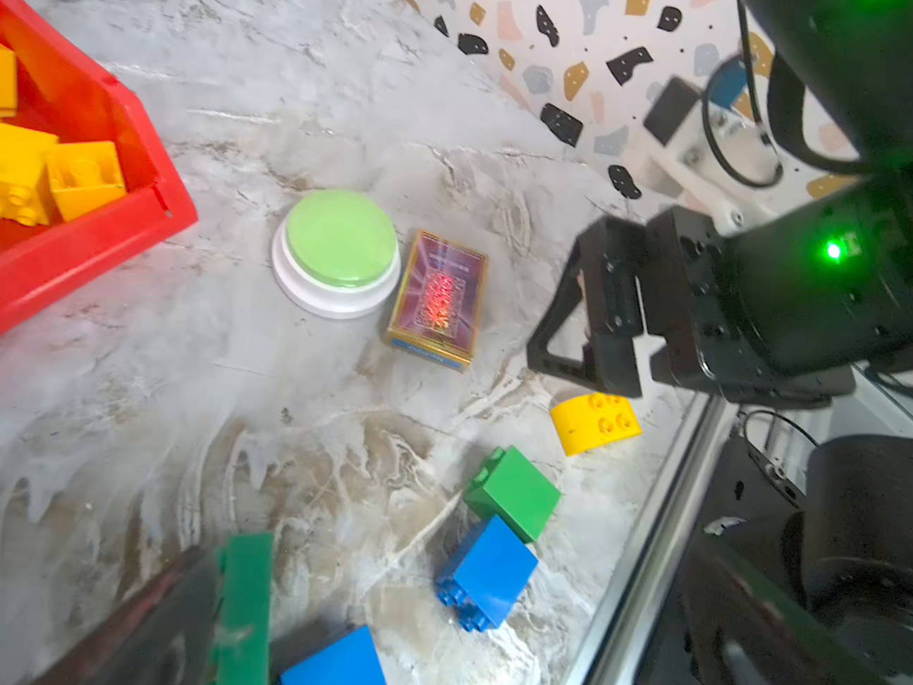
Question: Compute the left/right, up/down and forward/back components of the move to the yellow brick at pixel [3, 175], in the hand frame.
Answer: About 23.2 cm to the left, 3.2 cm up and 19.4 cm forward.

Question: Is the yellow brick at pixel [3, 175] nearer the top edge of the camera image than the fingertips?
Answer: Yes.

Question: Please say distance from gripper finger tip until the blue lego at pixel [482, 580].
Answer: That's about 16.2 cm.

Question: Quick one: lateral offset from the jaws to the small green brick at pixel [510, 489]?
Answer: About 3.7 cm to the right, I think.

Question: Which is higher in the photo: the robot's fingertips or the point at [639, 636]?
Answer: The robot's fingertips are higher in the photo.

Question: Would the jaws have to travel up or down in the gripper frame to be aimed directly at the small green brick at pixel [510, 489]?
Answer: In the gripper's own frame, pointing straight at the small green brick at pixel [510, 489] requires the gripper to move down.

